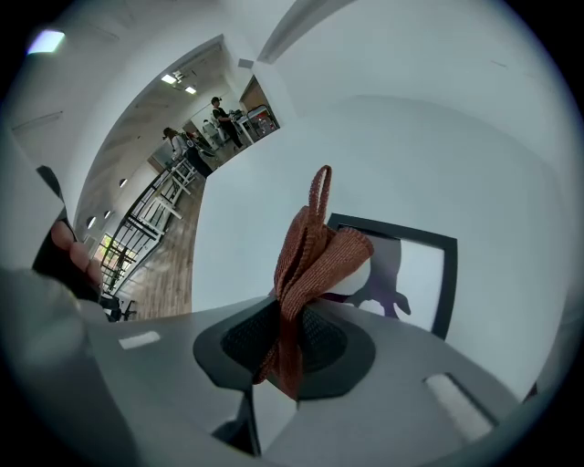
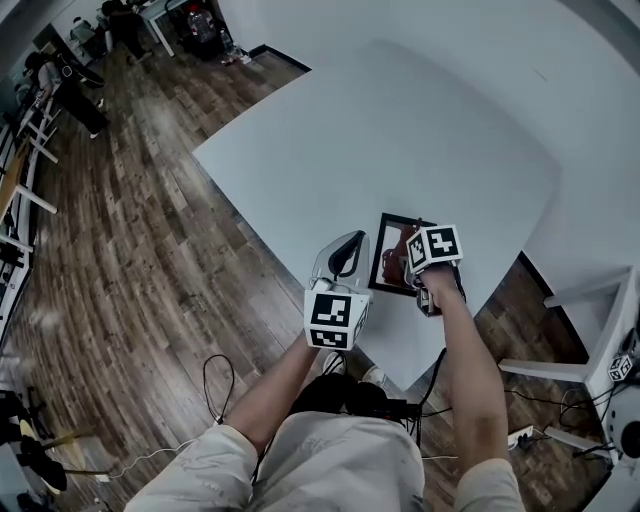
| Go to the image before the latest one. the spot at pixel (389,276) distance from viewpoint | 4.2 in |
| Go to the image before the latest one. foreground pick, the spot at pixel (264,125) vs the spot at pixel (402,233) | the spot at pixel (402,233) |
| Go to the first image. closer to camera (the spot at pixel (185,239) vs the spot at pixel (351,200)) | the spot at pixel (351,200) |
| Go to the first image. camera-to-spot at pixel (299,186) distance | 10.2 in |
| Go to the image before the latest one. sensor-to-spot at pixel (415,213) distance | 5.5 in |
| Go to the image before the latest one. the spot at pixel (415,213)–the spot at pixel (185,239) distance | 106.1 in |
